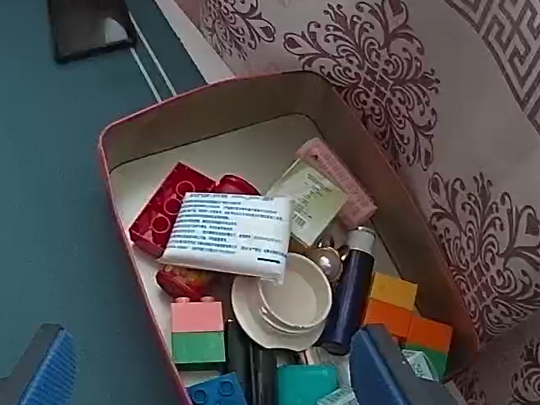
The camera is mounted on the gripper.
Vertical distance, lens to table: 13.0 inches
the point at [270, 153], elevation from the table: 0.0 inches
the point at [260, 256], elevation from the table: 2.7 inches
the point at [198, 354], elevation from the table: 1.4 inches
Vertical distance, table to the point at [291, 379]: 1.2 inches
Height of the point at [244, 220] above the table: 2.5 inches
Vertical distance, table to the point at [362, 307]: 1.0 inches
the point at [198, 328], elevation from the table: 1.4 inches
